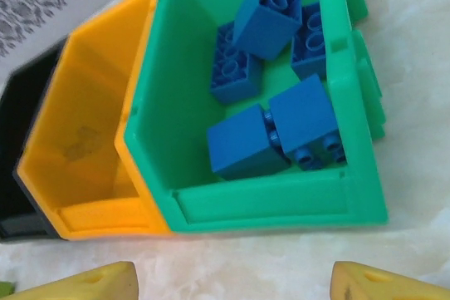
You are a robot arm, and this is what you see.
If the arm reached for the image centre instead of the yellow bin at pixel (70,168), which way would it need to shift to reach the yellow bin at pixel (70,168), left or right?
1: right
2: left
2: left
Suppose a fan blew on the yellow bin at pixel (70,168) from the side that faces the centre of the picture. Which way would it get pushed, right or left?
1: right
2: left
2: left
